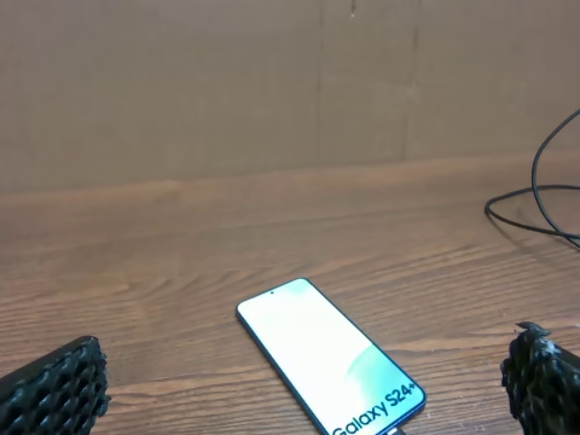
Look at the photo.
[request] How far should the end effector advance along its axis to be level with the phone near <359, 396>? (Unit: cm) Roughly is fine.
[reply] 11 cm in the pointing direction.
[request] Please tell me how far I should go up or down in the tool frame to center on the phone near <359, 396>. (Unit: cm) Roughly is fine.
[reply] Move the gripper 15 cm down.
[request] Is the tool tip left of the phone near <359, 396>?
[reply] Yes.
